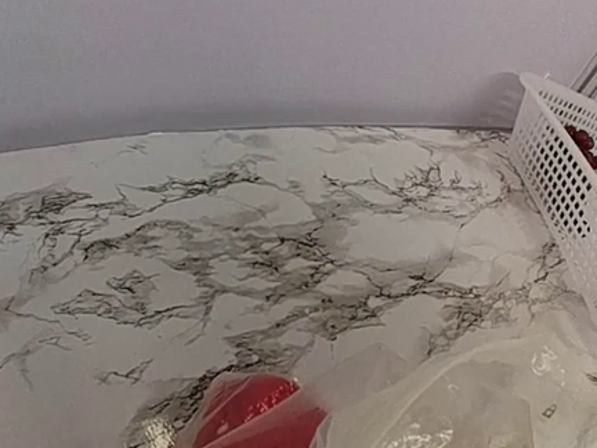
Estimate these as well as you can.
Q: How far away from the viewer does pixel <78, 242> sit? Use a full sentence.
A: From the lens, pixel <78, 242> is about 305 millimetres away.
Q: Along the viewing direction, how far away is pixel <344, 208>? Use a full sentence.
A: Pixel <344, 208> is at a depth of 403 millimetres.
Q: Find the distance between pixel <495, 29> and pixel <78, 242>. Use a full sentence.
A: The segment joining pixel <495, 29> and pixel <78, 242> has a length of 485 millimetres.
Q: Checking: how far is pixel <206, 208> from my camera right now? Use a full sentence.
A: The camera sees pixel <206, 208> at a depth of 358 millimetres.
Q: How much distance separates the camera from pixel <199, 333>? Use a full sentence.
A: The depth of pixel <199, 333> is 287 millimetres.
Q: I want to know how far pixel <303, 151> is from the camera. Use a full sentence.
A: Looking through the camera, pixel <303, 151> is about 438 millimetres away.
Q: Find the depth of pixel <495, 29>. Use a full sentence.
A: Measured from the camera, pixel <495, 29> is 482 millimetres away.
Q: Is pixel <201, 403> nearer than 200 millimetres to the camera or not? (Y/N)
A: N.
